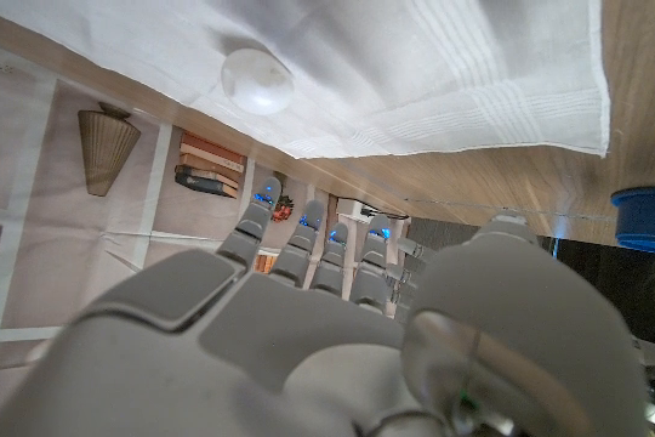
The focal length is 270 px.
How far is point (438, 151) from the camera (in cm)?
30.2
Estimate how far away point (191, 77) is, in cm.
27.8
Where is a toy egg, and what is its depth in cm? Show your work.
Pixel: (258, 79)
Edges: (234, 103), (277, 60)
Span in the image = sqrt((277 - 234)^2 + (103 - 60)^2) = 61 px
True span ≈ 4.4 cm
Distance = focal length * true span / span in the image = 270 * 4.4 / 61 = 19.5 cm
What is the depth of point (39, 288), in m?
0.39
